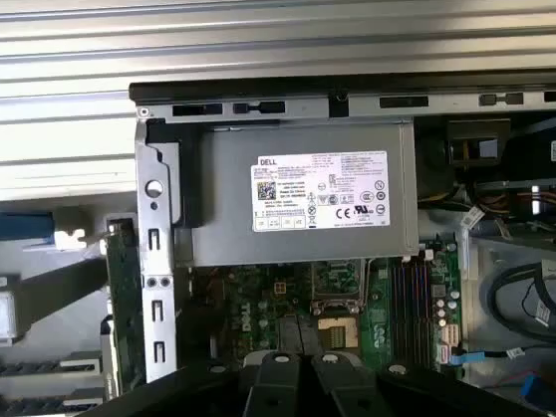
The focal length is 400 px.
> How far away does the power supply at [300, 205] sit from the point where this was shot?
22.4 cm
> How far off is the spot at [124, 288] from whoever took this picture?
31.5 cm
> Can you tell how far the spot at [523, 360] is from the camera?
38.8 cm
